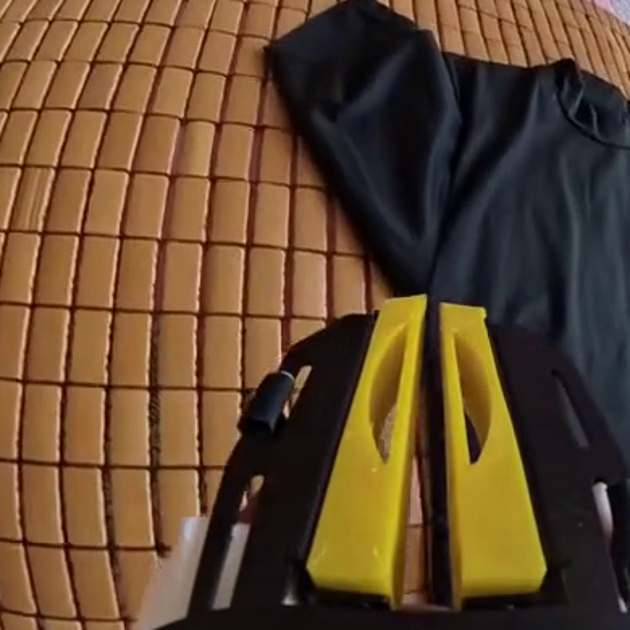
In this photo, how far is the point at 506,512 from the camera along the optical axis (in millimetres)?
65

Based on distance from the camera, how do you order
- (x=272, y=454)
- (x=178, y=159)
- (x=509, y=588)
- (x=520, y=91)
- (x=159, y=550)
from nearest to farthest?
(x=509, y=588), (x=272, y=454), (x=159, y=550), (x=178, y=159), (x=520, y=91)

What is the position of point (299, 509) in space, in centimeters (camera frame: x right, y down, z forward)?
(-0.4, 3.2, 7.2)

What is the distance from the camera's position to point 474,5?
15.16 inches

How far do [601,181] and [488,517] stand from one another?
1.343 ft

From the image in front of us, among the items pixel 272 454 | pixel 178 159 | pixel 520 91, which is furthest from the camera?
pixel 520 91

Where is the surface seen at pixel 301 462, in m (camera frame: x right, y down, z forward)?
(-0.003, 0.026, 0.080)

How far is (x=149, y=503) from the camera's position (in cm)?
22.9

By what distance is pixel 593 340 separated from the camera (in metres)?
0.312

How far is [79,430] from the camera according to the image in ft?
0.763

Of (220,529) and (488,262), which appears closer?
(220,529)

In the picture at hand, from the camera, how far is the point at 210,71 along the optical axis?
29.5 cm

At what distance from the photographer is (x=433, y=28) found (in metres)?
0.360

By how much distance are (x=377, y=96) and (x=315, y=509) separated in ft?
0.988

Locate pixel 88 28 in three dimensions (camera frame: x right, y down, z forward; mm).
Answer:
(-182, -203, 285)

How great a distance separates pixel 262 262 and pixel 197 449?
0.366 ft

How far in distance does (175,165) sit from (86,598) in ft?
0.821

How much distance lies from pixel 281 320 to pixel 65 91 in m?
0.216

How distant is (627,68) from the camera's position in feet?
1.398

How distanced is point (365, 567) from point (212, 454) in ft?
0.633

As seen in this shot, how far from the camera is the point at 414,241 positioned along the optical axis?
0.291m

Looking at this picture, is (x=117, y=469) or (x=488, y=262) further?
(x=488, y=262)

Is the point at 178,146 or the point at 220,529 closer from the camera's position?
the point at 220,529
